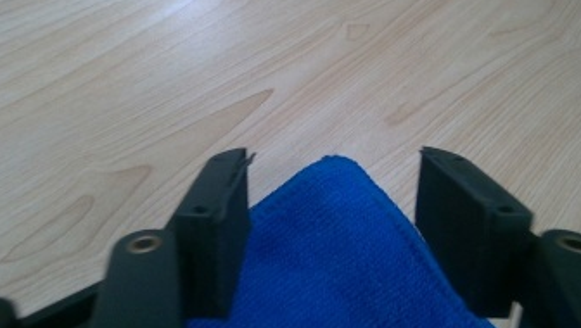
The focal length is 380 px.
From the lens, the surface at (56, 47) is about 19 centimeters away.
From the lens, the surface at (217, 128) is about 18 centimeters away.
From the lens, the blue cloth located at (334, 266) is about 14 centimeters away.
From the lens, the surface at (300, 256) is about 14 centimeters away.
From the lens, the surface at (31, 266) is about 14 centimeters away.
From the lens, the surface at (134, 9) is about 21 centimeters away.
